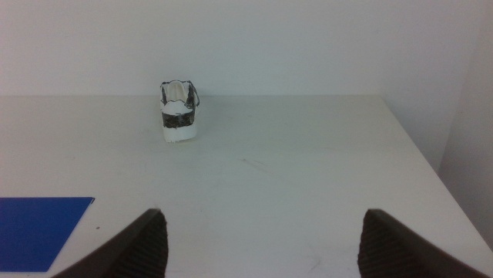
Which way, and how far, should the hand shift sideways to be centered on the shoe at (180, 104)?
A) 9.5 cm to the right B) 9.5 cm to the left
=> B
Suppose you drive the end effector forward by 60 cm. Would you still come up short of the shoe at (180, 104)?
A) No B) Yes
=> A
